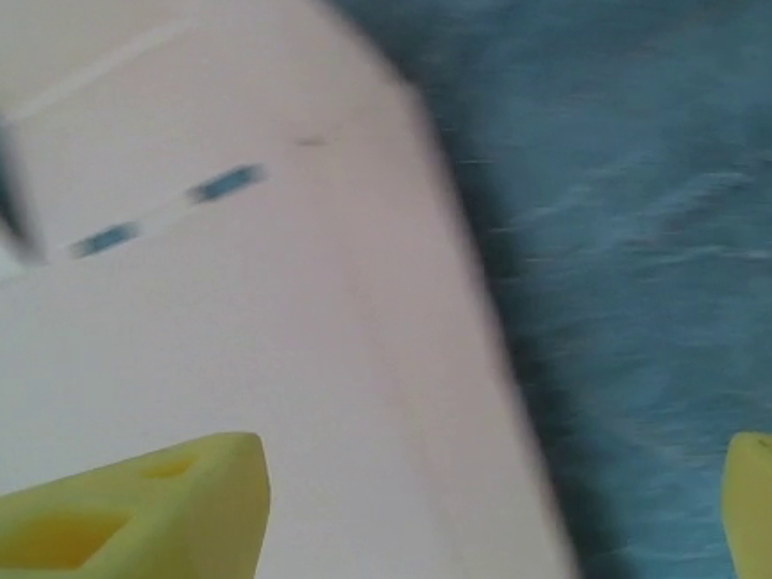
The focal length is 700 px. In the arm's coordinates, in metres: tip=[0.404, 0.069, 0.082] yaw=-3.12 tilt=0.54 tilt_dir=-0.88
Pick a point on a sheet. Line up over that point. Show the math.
Sheet: pixel (218, 317)
Going straight down, the gripper lands at: (597, 349)
Offset right in the image ≈ -0.102 m
Offset up in the image ≈ 0.000 m
Image right, in the arm's axes = (cos(yaw), sin(yaw)) = (cos(-3.12), sin(-3.12)) = (-1.000, -0.022)
Image up, in the arm's axes = (-sin(yaw), cos(yaw)) = (0.022, -1.000)
Move = offset right * image right + offset up * image up = -0.102 * (-1.000, -0.022) + 0.000 * (0.022, -1.000) = (0.102, 0.002) m
Target = tip + move = (0.404, 0.069) + (0.102, 0.002) = (0.506, 0.071) m
Length of the move = sqrt(0.102^2 + 0.002^2) = 0.102 m
Lined up already (within 0.02 m)? 0.102 >= 0.02, so no
